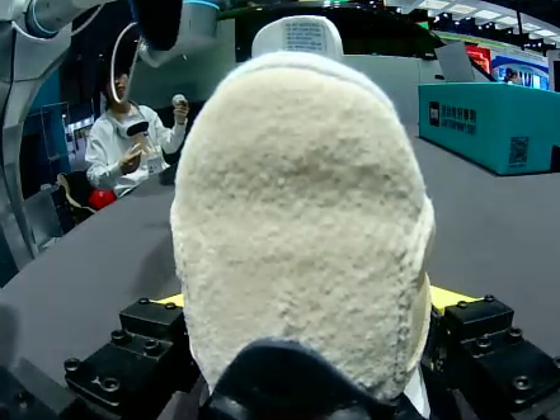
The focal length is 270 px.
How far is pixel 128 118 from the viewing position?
1208 millimetres

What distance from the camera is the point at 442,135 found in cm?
47.8

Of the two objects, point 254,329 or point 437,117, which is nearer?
point 254,329

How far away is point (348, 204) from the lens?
5.4cm

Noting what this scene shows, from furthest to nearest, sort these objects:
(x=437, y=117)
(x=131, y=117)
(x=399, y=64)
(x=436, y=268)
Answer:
1. (x=399, y=64)
2. (x=131, y=117)
3. (x=437, y=117)
4. (x=436, y=268)

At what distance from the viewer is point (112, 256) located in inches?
9.05

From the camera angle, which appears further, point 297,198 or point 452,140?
point 452,140

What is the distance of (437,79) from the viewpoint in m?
2.06

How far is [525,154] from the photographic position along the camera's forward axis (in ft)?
0.90

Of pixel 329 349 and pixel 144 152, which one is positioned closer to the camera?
pixel 329 349

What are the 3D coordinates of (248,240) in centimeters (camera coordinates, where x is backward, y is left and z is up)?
(-5.6, 0.7, -0.6)

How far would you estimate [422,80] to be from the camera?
2108 mm

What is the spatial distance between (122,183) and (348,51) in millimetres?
2207

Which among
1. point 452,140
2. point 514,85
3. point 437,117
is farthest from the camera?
point 437,117

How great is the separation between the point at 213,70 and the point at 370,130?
2760 mm

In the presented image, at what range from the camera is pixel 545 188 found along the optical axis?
23.3 centimetres

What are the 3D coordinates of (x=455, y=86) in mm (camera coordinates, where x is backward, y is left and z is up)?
(-385, -322, 229)

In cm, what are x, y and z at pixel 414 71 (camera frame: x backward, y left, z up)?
(-208.8, -125.5, 132.1)

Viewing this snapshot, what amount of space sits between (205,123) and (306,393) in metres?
0.06

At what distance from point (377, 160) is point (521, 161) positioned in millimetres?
411

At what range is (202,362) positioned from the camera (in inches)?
2.38

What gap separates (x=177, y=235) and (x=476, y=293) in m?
0.17

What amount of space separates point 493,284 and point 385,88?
8.316ft
